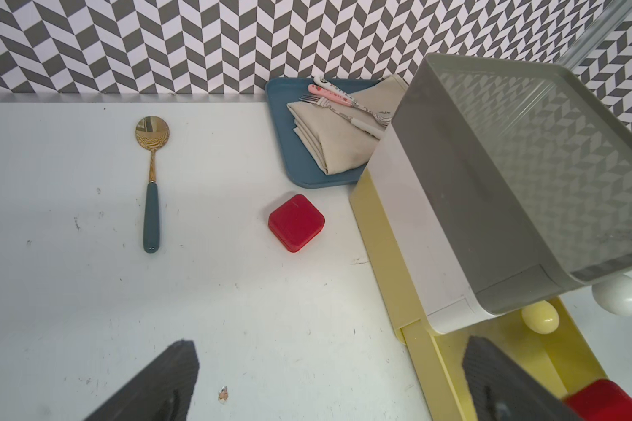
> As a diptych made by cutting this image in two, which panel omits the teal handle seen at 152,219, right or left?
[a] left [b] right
[b] right
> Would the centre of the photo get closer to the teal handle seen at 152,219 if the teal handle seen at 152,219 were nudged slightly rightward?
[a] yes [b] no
[a] yes
